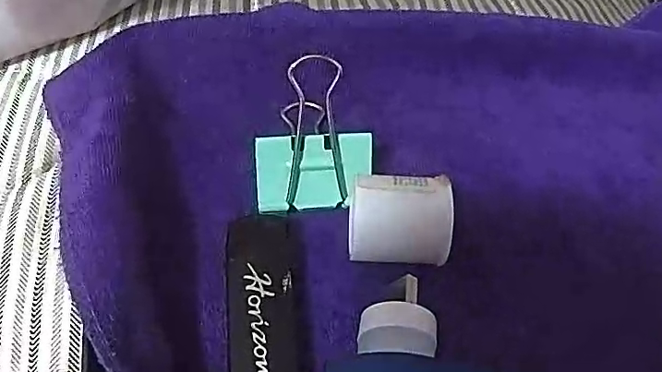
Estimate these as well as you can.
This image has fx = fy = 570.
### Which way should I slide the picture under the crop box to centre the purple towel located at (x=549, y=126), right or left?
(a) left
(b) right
(a)

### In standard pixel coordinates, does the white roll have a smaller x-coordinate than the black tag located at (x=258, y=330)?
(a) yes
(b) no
(b)

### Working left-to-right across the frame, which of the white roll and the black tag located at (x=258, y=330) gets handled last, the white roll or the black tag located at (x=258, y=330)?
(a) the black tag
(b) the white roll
(b)

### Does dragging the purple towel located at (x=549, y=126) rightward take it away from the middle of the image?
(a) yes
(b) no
(a)

